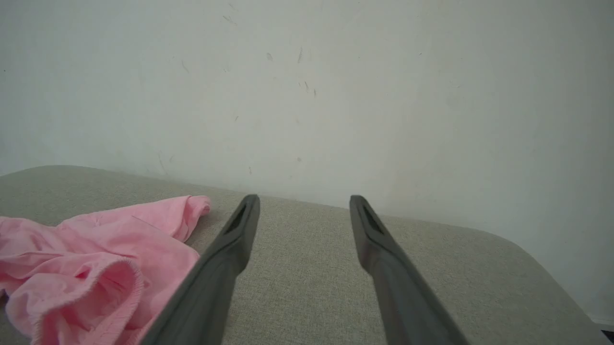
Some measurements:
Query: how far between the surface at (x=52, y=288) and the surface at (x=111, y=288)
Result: 4.7 cm
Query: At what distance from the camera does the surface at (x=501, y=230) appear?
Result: 52.1 cm
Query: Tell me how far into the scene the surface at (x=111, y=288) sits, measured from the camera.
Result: 19.2 cm
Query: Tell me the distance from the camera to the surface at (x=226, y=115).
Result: 54.8 cm
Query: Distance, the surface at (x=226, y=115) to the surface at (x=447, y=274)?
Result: 51.3 cm
